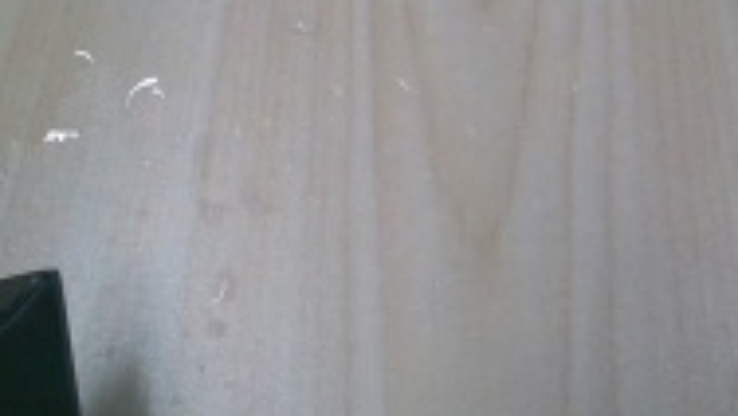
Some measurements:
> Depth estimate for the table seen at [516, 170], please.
4.5in
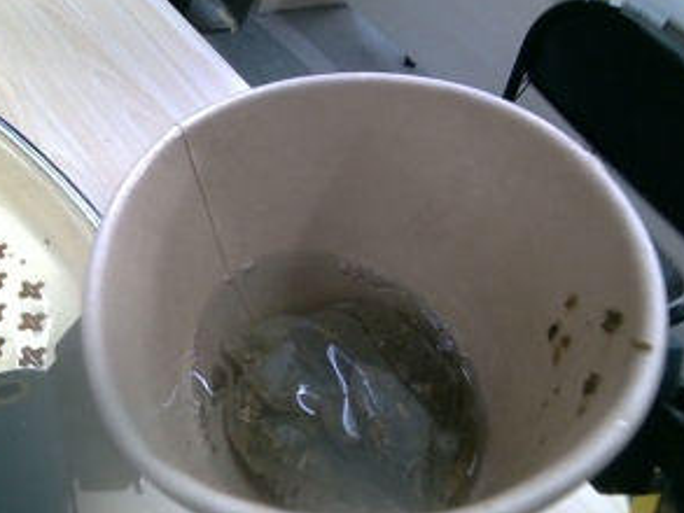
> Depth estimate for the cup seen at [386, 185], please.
4.6in
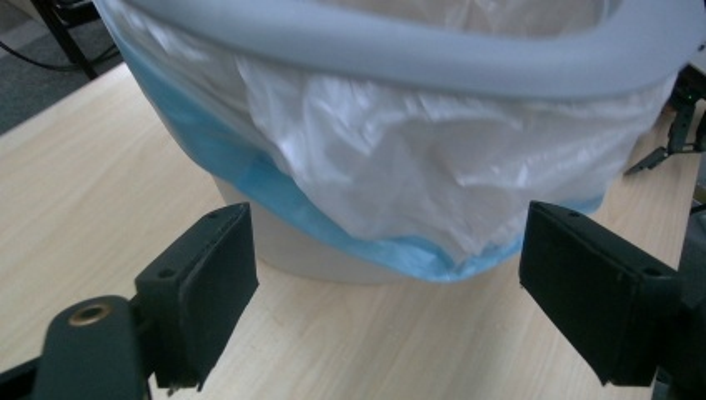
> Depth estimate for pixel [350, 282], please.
12.1in
